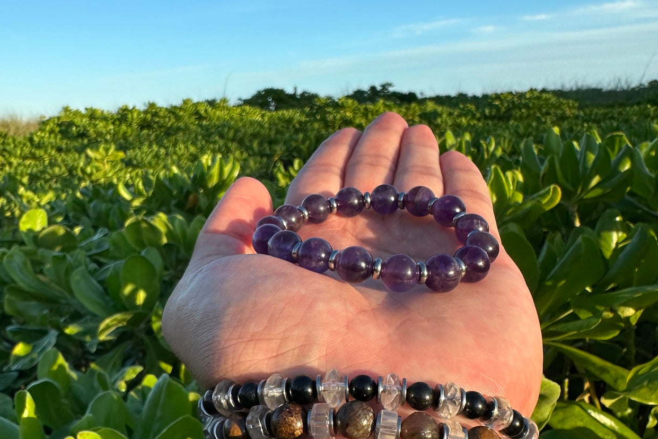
Measured from the camera, the farther of the spot at (444,362) and the elastic beaded bracelet at pixel (361,258) is the elastic beaded bracelet at pixel (361,258).
Out of the spot at (211,363) and the spot at (601,180), the one further from the camera is the spot at (601,180).
From the lens, the spot at (299,320) is about 193 millimetres away.
The estimated distance from the elastic beaded bracelet at pixel (361,258) to the spot at (601,180) is 120 millimetres.
